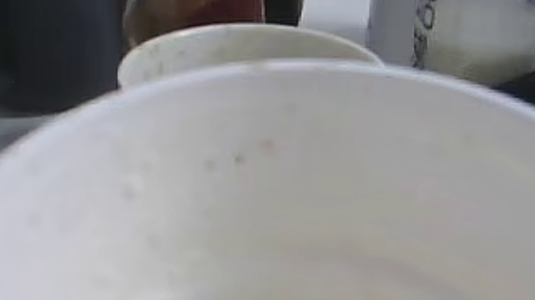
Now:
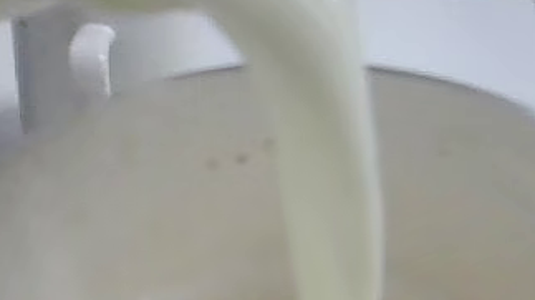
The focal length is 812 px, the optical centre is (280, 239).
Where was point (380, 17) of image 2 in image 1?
out of view
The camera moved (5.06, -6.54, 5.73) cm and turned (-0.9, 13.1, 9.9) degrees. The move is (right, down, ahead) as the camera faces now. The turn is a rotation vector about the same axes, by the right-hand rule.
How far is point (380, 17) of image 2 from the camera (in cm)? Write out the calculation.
Match in image 1: out of view, so can't triangulate
Depth ≈ 60.8 cm
